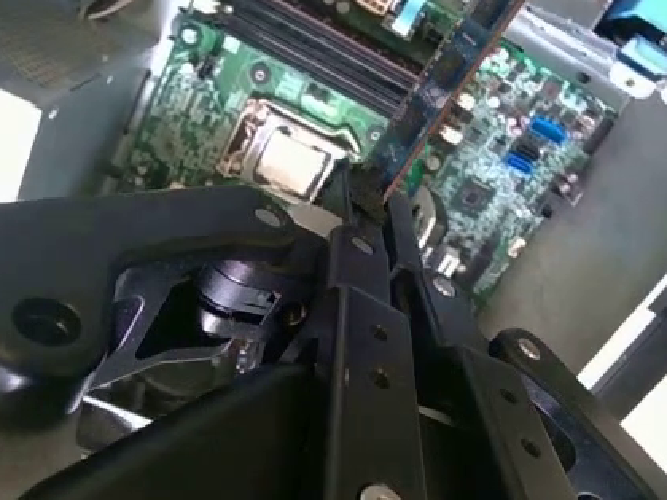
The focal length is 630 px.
excess range of point (148, 252) relative to point (201, 492): 2.4 cm
sensor-to-point (464, 113) distance: 34.4 cm
distance camera to point (403, 368): 8.8 cm
d(point (433, 70), point (148, 252)): 9.5 cm
true distance point (201, 492) to point (403, 368): 3.4 cm
